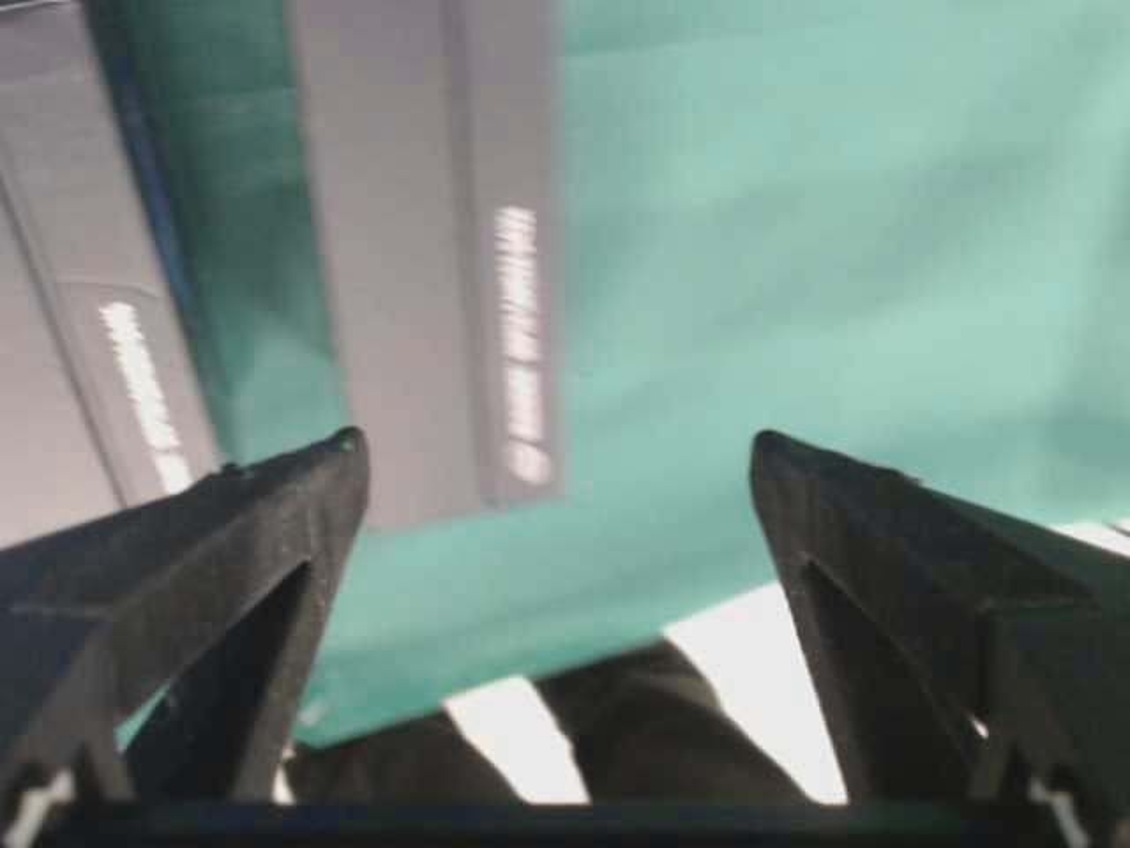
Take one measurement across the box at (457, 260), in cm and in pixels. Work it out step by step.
Actual span ≈ 5.0 cm
Endpoints: (326, 266), (552, 256)
Span in pixels = √((552 − 326)² + (266 − 256)²) = 226 px
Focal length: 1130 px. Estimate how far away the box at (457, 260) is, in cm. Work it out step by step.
Depth = focal length × actual span / span in pixels = 1130 × 5.0 / 226 = 25.0 cm
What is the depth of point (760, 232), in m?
0.364
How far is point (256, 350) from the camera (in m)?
0.334
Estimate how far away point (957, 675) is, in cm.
9.4
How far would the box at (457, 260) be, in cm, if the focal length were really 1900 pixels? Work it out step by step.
Depth = focal length × actual span / span in pixels = 1900 × 5.0 / 226 = 42.0 cm
